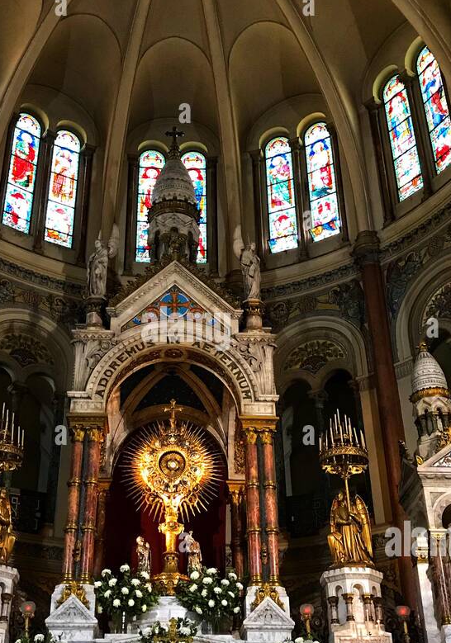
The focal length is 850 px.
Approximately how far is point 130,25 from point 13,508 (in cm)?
1365

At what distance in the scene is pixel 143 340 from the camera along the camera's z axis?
59.1 feet

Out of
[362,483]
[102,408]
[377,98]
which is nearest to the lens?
[102,408]

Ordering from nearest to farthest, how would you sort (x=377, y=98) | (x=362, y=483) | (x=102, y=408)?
(x=102, y=408)
(x=362, y=483)
(x=377, y=98)

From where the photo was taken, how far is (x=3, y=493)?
50.8 ft

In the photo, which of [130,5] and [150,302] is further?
[130,5]

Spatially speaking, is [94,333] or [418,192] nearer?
[94,333]

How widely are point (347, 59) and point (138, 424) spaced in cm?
1245

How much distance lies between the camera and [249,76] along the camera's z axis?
2585cm

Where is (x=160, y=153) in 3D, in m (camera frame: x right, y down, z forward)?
(-2.01, -5.16, 26.47)

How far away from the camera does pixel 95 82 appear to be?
25.6m

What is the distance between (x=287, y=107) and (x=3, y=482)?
14.3 metres

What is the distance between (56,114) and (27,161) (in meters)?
2.01

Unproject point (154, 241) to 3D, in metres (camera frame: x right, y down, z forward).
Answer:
(-1.69, -1.90, 20.40)

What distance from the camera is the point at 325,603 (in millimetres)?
15802

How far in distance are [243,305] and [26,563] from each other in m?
7.72

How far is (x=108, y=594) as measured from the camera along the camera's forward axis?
13.5m

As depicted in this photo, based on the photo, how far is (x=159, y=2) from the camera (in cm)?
2483

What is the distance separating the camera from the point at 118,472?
18185 mm

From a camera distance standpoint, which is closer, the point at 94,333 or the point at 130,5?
the point at 94,333

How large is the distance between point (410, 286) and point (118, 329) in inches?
292

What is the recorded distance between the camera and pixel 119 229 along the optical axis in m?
23.5

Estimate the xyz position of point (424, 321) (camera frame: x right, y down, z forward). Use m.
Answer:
(4.68, 0.01, 20.33)
